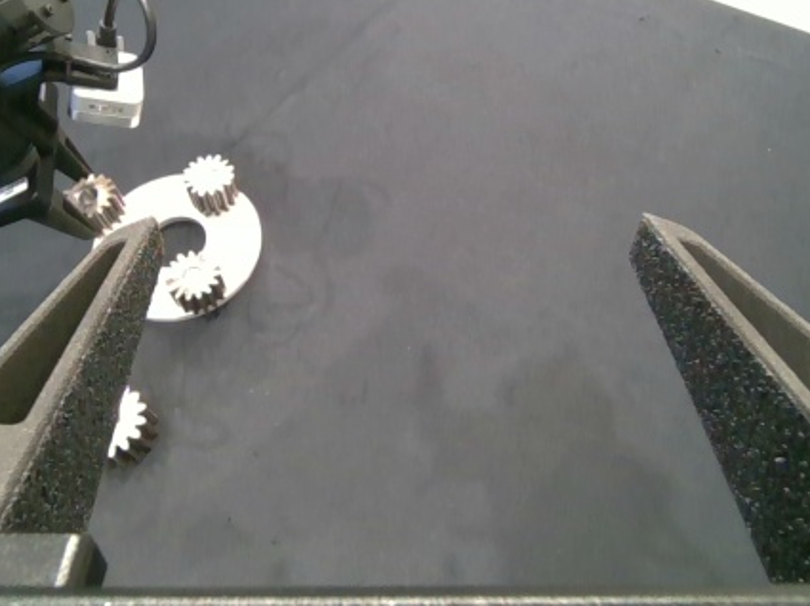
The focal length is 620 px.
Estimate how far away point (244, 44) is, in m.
0.638
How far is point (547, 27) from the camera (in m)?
0.630
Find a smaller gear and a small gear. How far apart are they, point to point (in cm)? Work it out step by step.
Smaller gear: pixel (134, 435), depth ≈ 41.3 cm
Small gear: pixel (210, 185), depth ≈ 50.4 cm
Offset across the image ≈ 18.1 cm
Depth offset = 50.4 − 41.3 = 9.1 cm
Total distance = √(offset across the image² + depth offset²) = √(18.1² + 9.1²) = 20.3 cm
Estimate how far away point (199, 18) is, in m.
0.662
